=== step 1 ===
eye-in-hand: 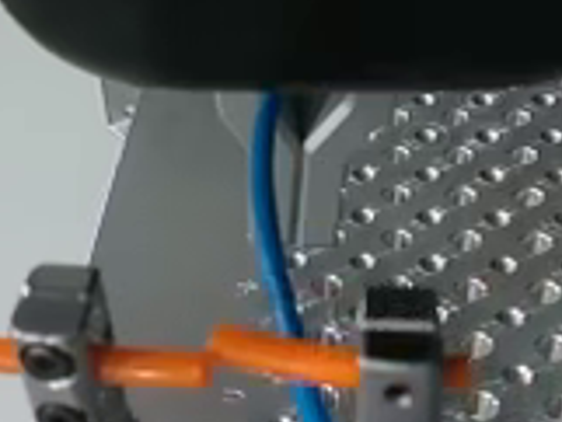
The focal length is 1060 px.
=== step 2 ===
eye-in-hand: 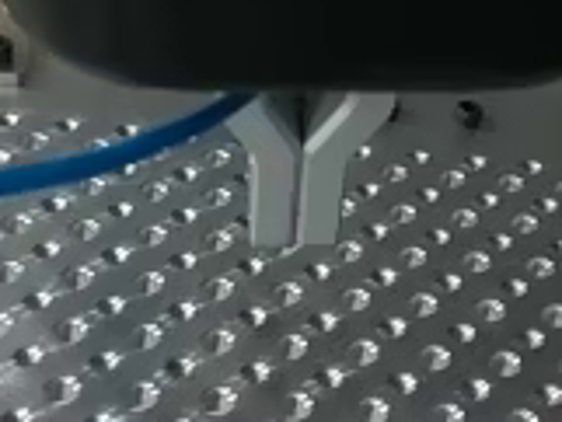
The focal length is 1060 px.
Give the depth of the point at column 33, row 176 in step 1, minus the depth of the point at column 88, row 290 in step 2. 44.8in
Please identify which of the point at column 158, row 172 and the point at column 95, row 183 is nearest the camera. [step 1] The point at column 158, row 172
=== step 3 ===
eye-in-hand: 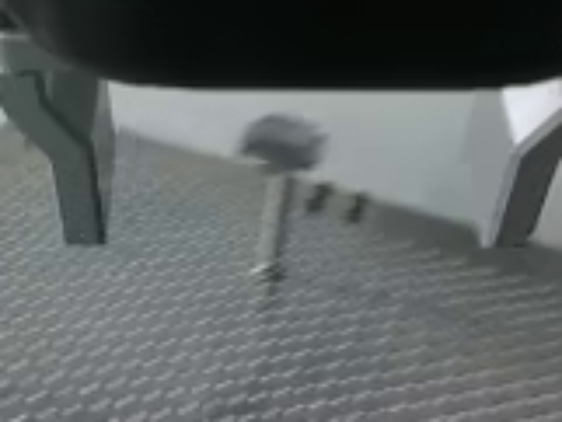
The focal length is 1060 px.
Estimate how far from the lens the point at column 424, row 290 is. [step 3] 27.6in
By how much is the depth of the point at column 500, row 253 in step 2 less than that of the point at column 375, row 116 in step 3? 36.8in
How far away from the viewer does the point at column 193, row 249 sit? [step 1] 12.6in
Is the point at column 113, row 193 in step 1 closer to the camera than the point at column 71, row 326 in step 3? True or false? True
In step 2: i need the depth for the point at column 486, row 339 12.0in
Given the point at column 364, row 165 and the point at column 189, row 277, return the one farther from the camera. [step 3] The point at column 364, row 165
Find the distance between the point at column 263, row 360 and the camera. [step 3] 23.6in
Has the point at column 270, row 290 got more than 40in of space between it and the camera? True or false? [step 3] False
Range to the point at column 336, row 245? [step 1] 12.8in
